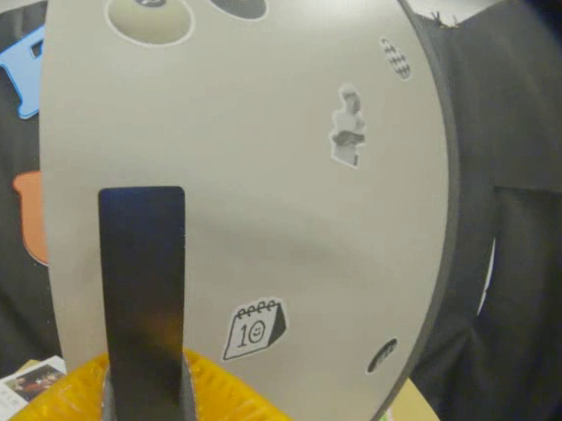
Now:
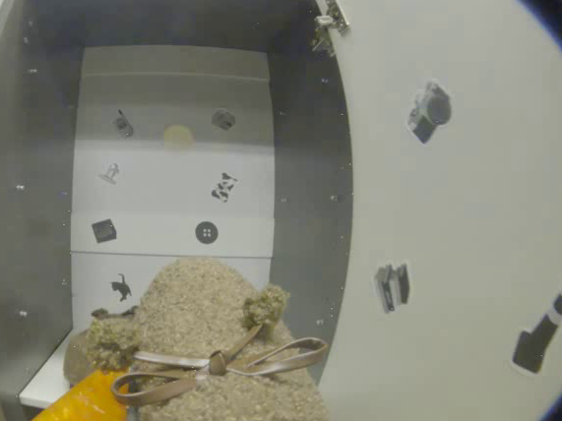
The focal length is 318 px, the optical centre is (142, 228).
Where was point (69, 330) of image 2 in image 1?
hidden
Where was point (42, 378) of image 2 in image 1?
hidden
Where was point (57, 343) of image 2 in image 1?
hidden
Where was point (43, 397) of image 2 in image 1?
hidden
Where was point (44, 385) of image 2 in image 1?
hidden
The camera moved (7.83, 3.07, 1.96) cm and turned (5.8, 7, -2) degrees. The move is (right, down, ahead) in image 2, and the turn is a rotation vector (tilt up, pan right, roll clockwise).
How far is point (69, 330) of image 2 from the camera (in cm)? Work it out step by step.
Same point in image 1: hidden, so can't triangulate
Depth by eye ≈ 50.4 cm
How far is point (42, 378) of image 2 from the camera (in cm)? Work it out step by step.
Same point in image 1: hidden, so can't triangulate
Depth by eye ≈ 35.0 cm
